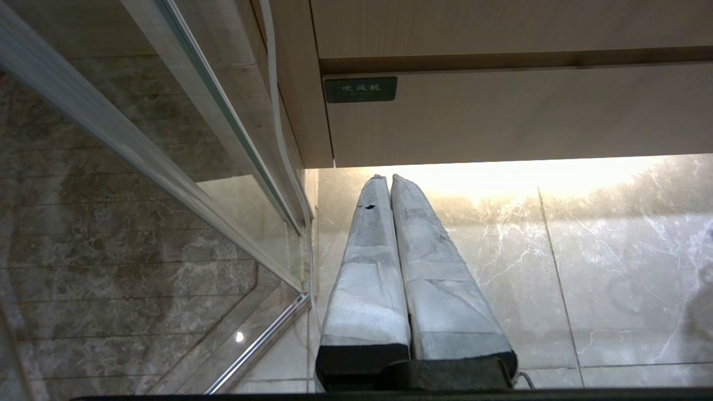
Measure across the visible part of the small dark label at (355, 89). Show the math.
Physical size ≈ 9.7 cm
Opposite edges: (325, 91), (395, 88)
Size in pixels = √((395 - 325)² + (91 - 88)²) = 70 px
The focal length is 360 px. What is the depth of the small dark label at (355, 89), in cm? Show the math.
Depth = focal length · physical size / size in pixels = 360 · 9.7 / 70 = 49.9 cm
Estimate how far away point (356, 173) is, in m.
0.97
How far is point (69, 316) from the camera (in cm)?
82.4
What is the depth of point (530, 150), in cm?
69.4
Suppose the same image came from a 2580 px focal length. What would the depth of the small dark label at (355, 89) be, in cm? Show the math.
Depth = focal length · physical size / size in pixels = 2580 · 9.7 / 70 = 357.5 cm
